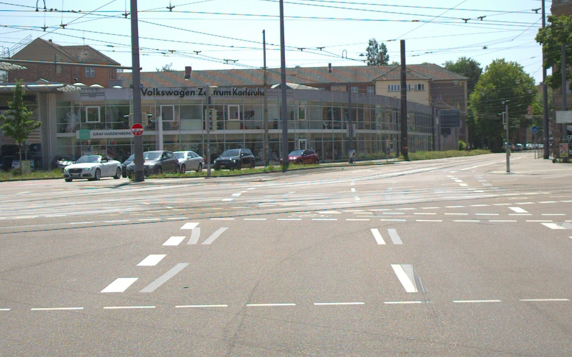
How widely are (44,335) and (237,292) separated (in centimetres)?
322

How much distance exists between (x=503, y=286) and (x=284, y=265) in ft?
11.2

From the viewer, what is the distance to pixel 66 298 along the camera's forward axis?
494 inches

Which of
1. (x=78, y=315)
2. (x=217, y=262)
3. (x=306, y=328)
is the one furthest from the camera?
(x=217, y=262)

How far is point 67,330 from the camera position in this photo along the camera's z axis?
33.9ft

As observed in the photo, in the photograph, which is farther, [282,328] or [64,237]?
[64,237]

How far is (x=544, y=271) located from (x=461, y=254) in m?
2.09

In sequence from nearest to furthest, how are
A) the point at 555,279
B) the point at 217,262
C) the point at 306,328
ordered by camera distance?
1. the point at 306,328
2. the point at 555,279
3. the point at 217,262

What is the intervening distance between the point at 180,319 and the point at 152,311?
2.08ft

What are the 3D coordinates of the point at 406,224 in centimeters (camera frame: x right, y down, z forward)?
(231, 88, 2280)

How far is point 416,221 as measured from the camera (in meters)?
23.4

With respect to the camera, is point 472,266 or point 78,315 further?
point 472,266

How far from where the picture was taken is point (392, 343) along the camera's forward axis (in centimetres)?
965

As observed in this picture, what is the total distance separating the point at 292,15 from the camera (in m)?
77.2

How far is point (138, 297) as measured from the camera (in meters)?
12.7

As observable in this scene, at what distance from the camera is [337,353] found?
8.99 meters

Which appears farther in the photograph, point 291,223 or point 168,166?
point 168,166

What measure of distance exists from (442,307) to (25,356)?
4445 millimetres

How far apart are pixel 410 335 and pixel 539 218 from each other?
1466 cm

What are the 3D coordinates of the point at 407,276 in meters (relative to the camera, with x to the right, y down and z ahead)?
(1.49, 1.19, 14.50)

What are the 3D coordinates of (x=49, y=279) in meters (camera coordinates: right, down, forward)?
(-2.87, 1.22, 14.39)

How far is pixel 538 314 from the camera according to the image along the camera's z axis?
1111 cm

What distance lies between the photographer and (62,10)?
32464mm
